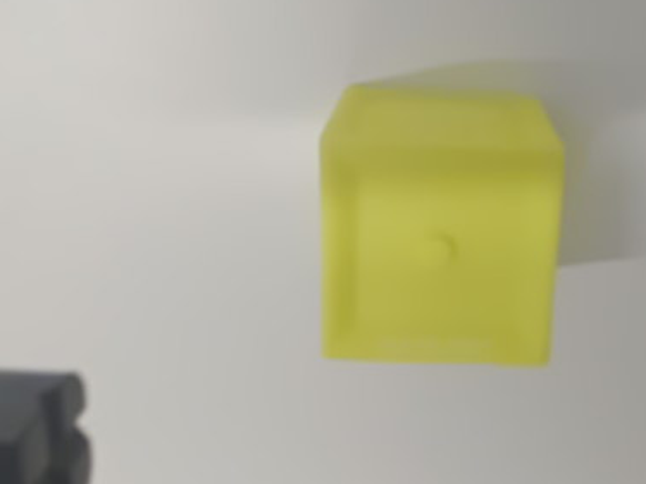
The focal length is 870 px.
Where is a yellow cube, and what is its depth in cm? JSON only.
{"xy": [441, 181], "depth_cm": 19.0}
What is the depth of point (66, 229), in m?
0.25
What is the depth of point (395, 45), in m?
0.24
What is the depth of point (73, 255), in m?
0.26
